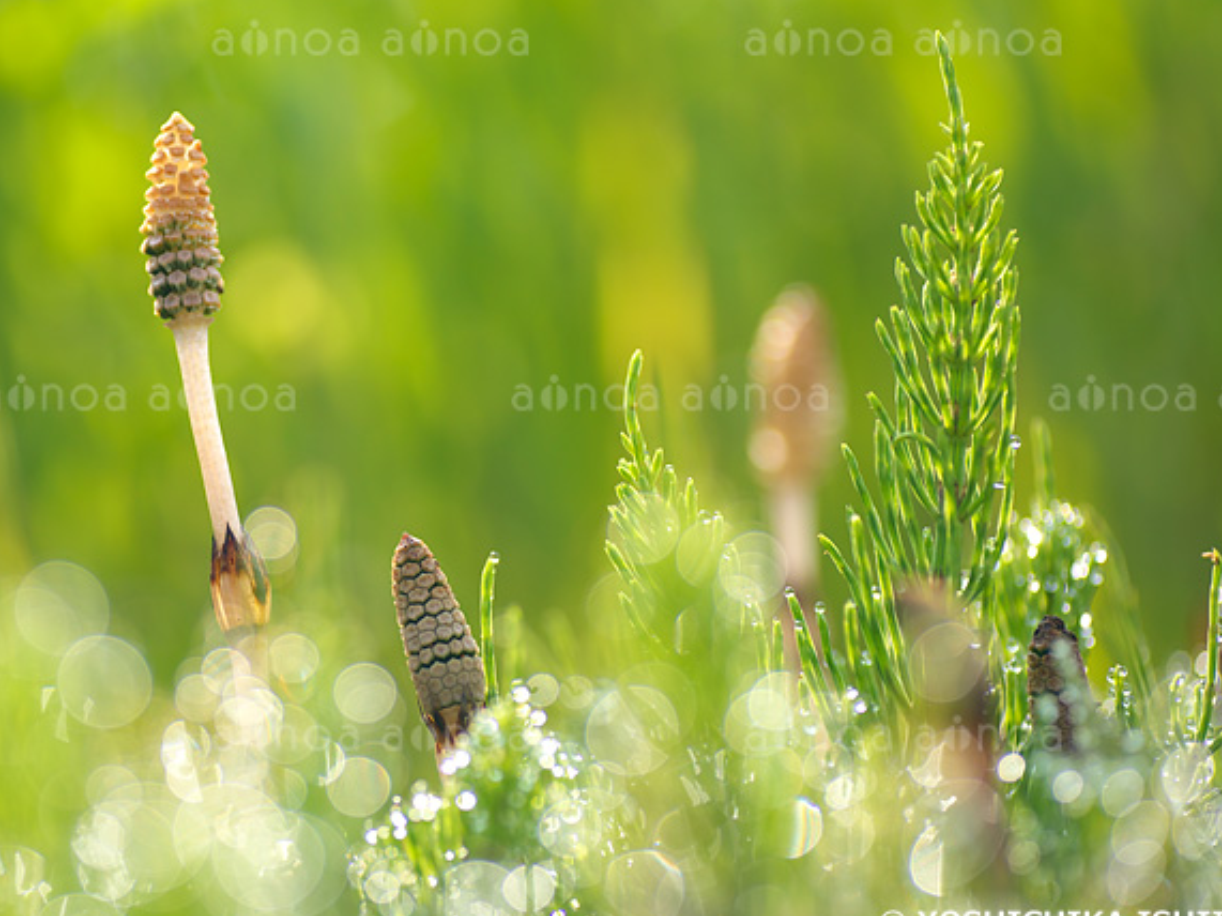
Roughly how far is the brown spore cone head at (437, 643) from the feathery green horsetail branch at (944, 388) in the actual scene? (in centimetres)
approx. 7.0 cm
how far between the pale stem at (206, 426) and the spot at (722, 675)
(in centimetres)
approx. 6.6 cm
Estimate how far the spot at (775, 743) lies from the spot at (889, 613) in the physical scene. (in centimetres)
approx. 3.9 cm
The brown spore cone head at (437, 643) is how far from the camera? (in centimetres)
approx. 23.8 cm
Which object lies further away from the lens, the feathery green horsetail branch at (944, 388) or the spot at (775, 743)?
the feathery green horsetail branch at (944, 388)
